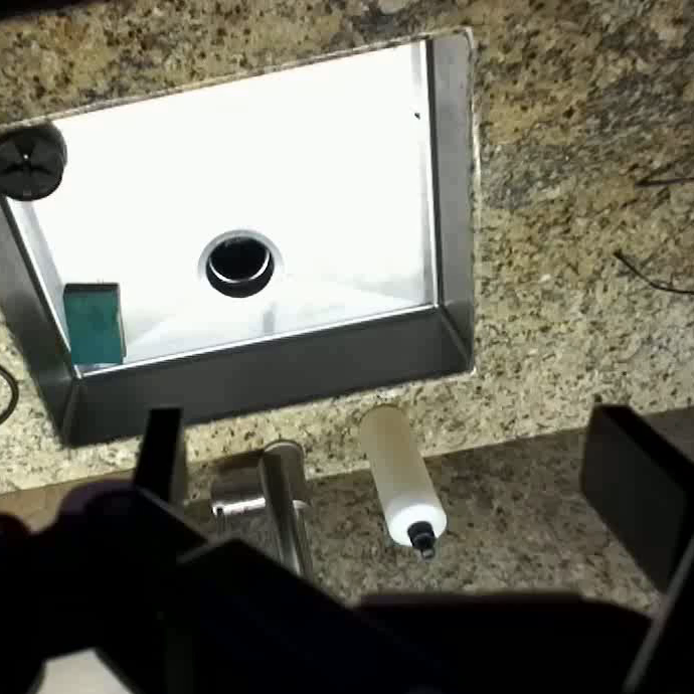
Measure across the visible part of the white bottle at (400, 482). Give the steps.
True span ~ 6.1 cm
Opposite edges: (377, 490), (428, 474)
Span in pixels = sqrt((428 - 377)**2 + (490 - 474)**2) = 53 px
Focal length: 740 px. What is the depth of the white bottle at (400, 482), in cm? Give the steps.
Depth = focal length * true span / span in pixels = 740 * 6.1 / 53 = 85.2 cm
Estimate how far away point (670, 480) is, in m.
0.129
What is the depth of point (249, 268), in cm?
101.5
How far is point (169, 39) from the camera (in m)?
0.687
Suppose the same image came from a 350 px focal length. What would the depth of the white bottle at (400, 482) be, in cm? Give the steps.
Depth = focal length * true span / span in pixels = 350 * 6.1 / 53 = 40.3 cm
